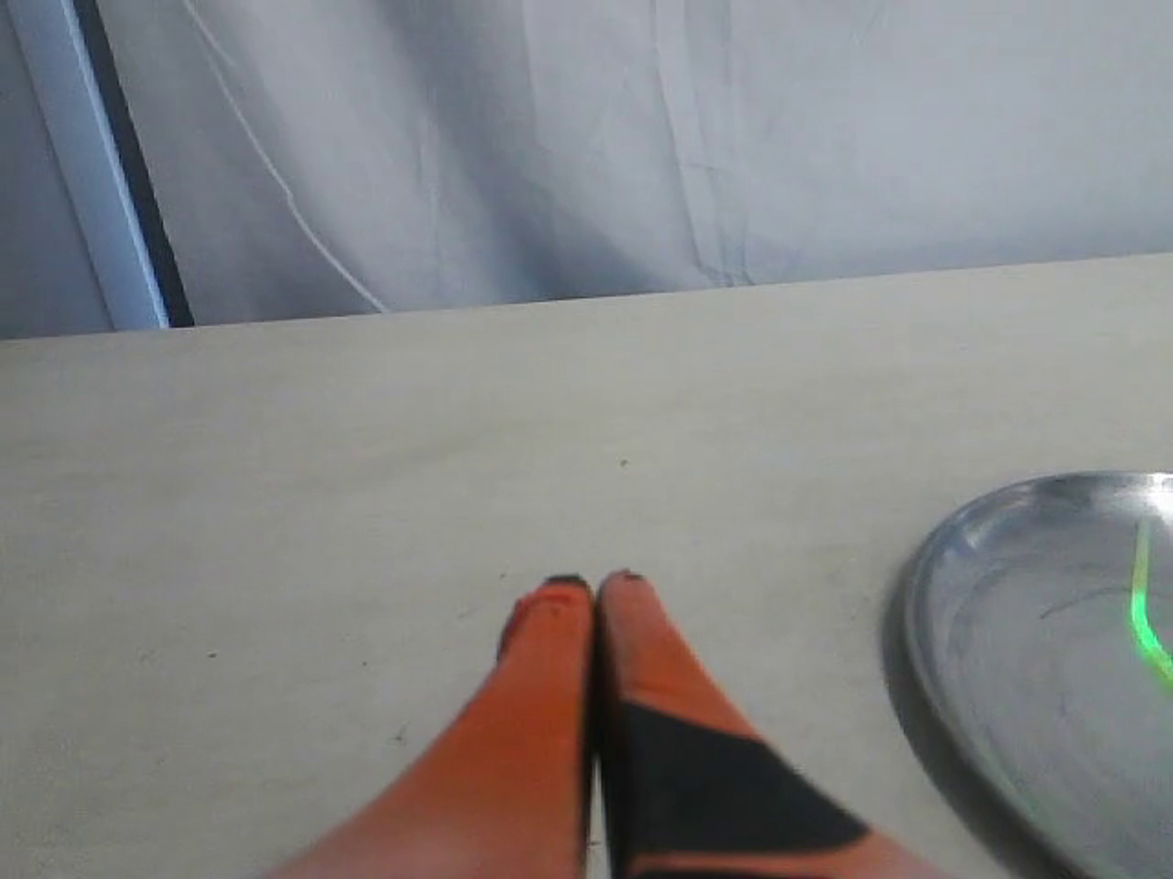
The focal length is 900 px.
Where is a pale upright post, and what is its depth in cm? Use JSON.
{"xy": [101, 165], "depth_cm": 63.5}
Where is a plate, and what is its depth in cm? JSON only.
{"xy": [1008, 625], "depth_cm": 36.7}
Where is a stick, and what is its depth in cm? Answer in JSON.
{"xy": [1139, 608], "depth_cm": 37.4}
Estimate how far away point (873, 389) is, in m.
0.548
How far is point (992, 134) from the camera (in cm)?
68.3
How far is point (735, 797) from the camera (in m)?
0.068
